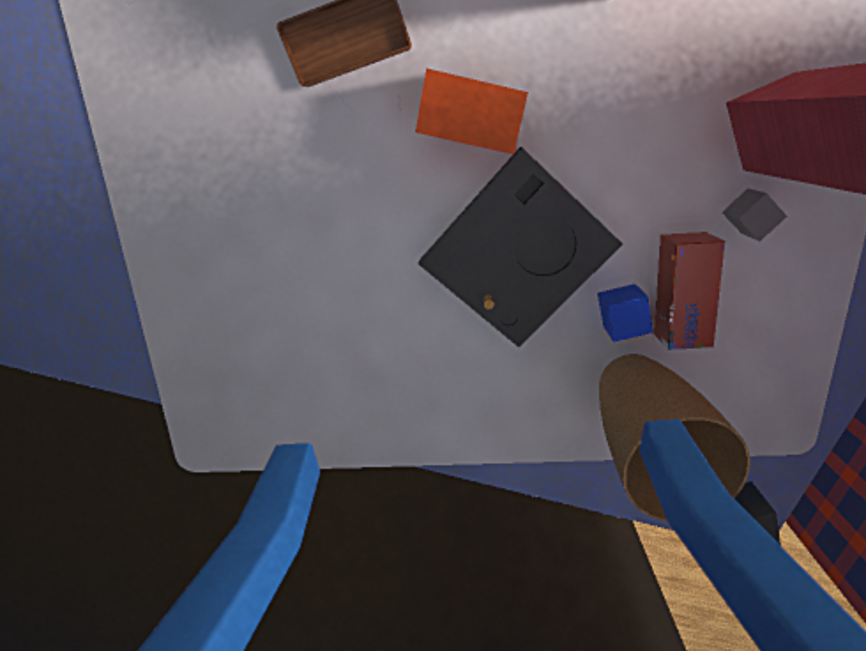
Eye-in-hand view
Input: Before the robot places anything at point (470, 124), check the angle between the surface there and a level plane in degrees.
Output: ~0°
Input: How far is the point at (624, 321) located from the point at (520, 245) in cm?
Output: ~10.2 cm
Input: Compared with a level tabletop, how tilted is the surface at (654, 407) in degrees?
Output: ~88°
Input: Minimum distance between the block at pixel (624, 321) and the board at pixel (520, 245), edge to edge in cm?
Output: ~1.9 cm
